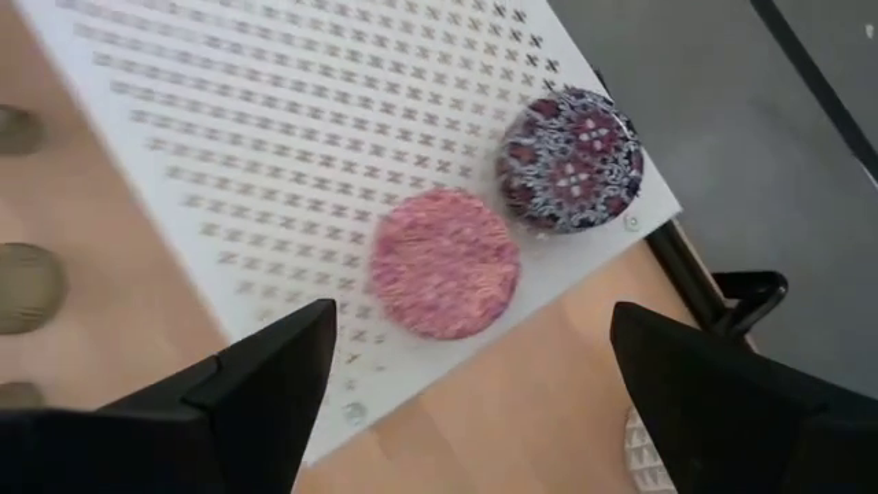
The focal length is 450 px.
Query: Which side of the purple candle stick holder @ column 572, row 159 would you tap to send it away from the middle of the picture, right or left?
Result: left
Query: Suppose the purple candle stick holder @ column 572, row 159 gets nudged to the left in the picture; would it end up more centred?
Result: yes
